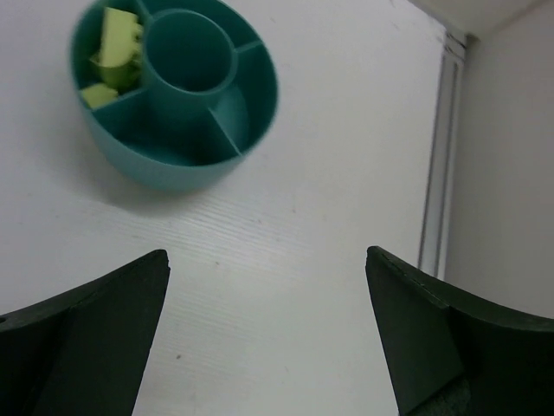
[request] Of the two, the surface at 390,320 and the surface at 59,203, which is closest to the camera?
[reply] the surface at 390,320
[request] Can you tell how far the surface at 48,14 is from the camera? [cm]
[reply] approximately 30.8 cm
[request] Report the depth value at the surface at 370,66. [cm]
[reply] approximately 46.0 cm
